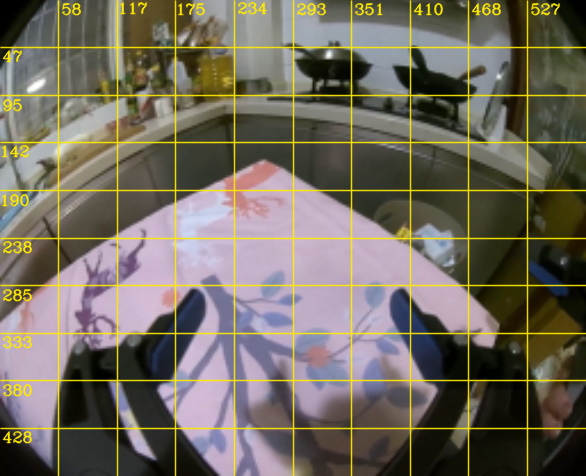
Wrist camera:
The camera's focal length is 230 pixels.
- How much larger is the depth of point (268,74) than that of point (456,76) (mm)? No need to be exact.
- Looks like 382 mm.
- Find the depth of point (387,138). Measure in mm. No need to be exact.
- It's about 557 mm away.
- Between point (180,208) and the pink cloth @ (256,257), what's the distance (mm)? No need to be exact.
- They're about 220 mm apart.
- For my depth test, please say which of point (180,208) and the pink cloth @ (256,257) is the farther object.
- That would be point (180,208).
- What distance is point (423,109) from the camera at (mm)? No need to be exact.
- Approximately 618 mm.
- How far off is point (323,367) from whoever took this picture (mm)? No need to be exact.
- Maybe 209 mm.
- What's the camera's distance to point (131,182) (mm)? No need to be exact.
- 547 mm, roughly.
